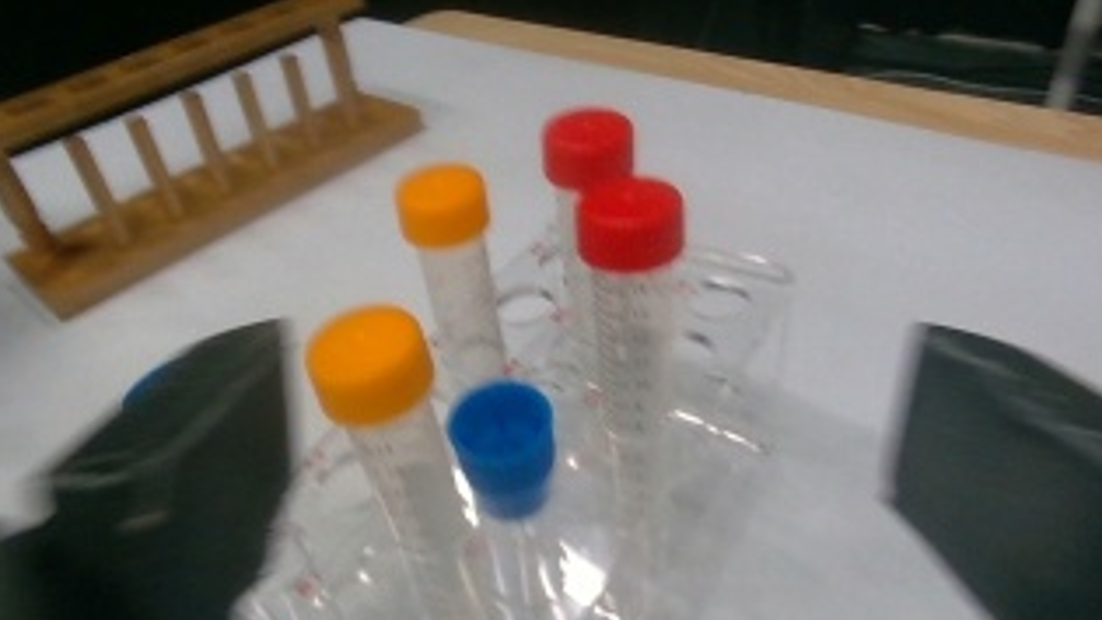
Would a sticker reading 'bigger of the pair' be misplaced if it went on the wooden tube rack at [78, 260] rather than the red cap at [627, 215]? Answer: no
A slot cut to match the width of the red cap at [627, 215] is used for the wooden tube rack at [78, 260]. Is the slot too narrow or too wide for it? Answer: too narrow
